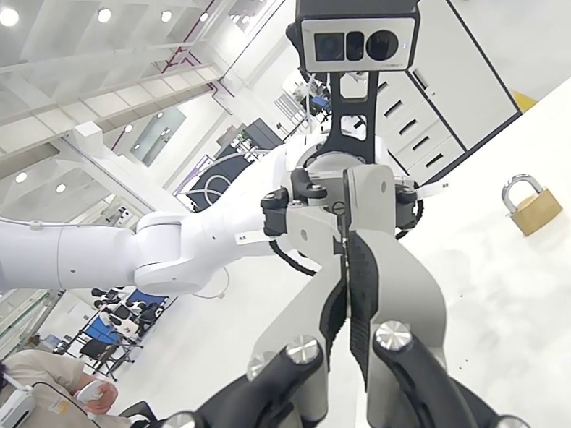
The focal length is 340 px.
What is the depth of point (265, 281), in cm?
365.9
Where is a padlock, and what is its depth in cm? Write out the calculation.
Location: (540, 207)
Edges: (510, 215), (545, 188)
Apparent size = √((545 - 510)² + (215 - 188)²) = 44 px
True size ≈ 4.3 cm
Distance from the camera = focal length × true size / apparent size = 340 × 4.3 / 44 = 33.2 cm
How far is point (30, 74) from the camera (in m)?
3.777
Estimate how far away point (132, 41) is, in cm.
507.4
